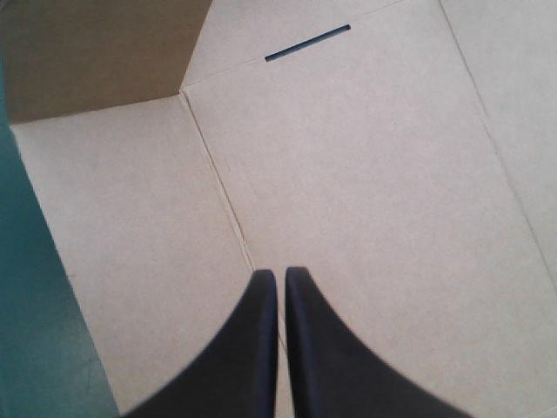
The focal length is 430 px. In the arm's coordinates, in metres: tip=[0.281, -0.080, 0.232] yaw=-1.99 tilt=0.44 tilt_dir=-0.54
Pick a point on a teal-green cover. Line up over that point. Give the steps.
Teal-green cover: pixel (53, 376)
Where the gripper would land: (263, 254)
Error right in the picture ≈ -0.136 m
Error up in the picture ≈ -0.073 m
Picture right, in the arm's axes = (cos(yaw), sin(yaw)) = (cos(-1.99), sin(-1.99)) = (-0.407, -0.913)
Picture up, in the arm's axes = (-sin(yaw), cos(yaw)) = (0.913, -0.407)
Move = error right * picture right + error up * picture up = -0.136 * (-0.407, -0.913) + (-0.073) * (0.913, -0.407) = (-0.011, 0.154) m
Target = tip + move = (0.281, -0.080) + (-0.011, 0.154) = (0.270, 0.074) m
Distance to move = sqrt((-0.011)^2 + 0.154^2) = 0.154 m
Lined up before moving (within 0.02 m)? 0.154 >= 0.02, so no
